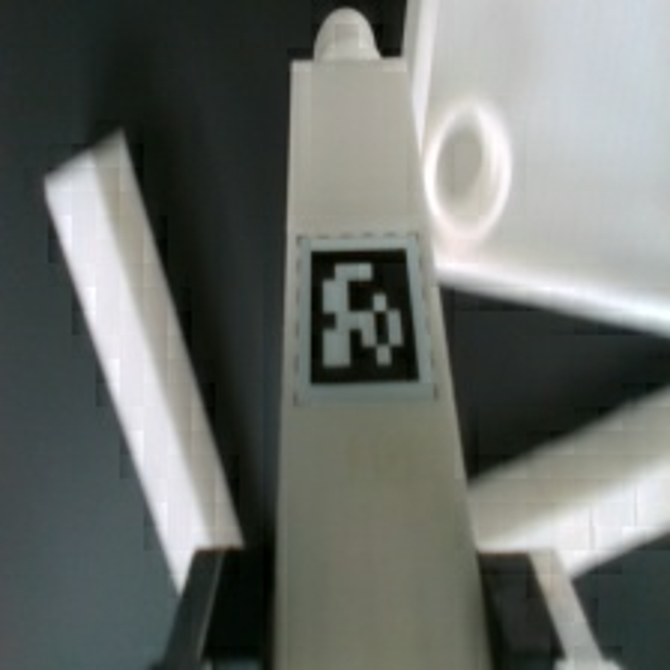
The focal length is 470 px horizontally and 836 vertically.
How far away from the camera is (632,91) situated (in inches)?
8.05

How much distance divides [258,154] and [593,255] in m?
0.15

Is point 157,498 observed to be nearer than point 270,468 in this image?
Yes

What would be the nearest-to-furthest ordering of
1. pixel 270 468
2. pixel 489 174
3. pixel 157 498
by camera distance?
pixel 489 174 → pixel 157 498 → pixel 270 468

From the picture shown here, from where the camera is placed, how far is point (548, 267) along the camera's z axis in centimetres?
21.8

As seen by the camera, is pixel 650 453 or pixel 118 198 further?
pixel 650 453

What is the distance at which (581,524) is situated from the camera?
218mm

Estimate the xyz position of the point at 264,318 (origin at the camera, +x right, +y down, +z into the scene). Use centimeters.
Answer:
(-3.6, -0.3, 22.7)

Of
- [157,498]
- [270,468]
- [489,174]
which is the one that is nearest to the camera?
[489,174]

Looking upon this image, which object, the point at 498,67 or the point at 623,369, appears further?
the point at 623,369

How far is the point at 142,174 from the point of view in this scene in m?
0.21

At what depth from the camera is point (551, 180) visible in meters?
0.21

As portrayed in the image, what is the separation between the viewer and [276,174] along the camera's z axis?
21.2 centimetres

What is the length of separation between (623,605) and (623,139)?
0.491ft

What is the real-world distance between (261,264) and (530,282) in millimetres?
125

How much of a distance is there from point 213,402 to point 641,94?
211mm

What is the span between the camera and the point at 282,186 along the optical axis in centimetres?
21.3

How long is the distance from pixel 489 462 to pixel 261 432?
117 mm

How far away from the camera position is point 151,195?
21.3 centimetres

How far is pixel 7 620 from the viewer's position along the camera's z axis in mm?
262

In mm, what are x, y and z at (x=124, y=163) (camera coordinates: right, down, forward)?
(-93, -40, 205)

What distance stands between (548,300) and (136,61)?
0.641 feet

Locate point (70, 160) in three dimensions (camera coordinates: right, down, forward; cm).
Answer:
(-11.9, -4.2, 20.9)
